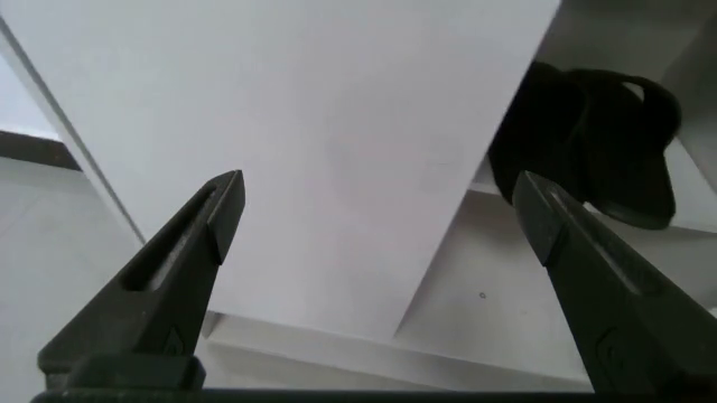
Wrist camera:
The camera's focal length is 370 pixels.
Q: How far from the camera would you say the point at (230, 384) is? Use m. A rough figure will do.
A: 0.50 meters
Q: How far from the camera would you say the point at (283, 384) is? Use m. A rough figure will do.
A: 0.50 meters
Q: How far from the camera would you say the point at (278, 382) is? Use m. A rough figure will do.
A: 0.50 meters
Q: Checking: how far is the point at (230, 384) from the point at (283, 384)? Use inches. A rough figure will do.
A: 3 inches
